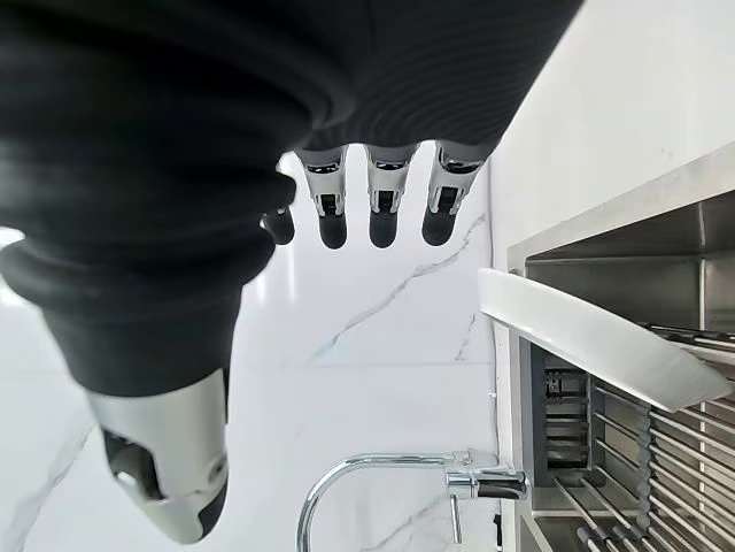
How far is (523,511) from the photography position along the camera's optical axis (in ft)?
1.456

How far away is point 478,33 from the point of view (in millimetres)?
58

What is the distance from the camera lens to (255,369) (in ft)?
2.044

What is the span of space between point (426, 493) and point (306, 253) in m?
0.439

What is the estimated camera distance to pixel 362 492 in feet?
1.979

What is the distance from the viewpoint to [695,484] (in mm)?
279

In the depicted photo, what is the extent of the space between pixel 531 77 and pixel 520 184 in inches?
17.62

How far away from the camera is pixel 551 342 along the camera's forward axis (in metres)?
0.226

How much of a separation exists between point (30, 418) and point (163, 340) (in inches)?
34.03

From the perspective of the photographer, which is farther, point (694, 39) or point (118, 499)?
point (118, 499)

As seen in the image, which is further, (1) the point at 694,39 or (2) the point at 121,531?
(2) the point at 121,531

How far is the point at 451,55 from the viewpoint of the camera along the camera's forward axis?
63 mm

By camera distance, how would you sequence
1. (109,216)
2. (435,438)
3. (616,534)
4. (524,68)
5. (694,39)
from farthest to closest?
(435,438)
(616,534)
(694,39)
(524,68)
(109,216)

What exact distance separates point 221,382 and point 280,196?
0.119 feet

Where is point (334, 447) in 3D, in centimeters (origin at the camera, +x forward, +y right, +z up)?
(60.7, -2.6, -25.5)

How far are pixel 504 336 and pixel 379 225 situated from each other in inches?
17.47

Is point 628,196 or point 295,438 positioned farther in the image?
point 295,438

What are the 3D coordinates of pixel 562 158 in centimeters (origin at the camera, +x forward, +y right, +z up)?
(34.4, 20.1, 13.1)

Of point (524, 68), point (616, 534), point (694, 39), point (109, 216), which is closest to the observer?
point (109, 216)

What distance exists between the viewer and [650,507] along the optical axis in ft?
1.077

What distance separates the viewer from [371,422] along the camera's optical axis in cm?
59.8

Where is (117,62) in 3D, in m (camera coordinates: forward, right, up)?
(0.039, -0.025, 0.025)

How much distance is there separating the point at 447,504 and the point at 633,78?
591 mm
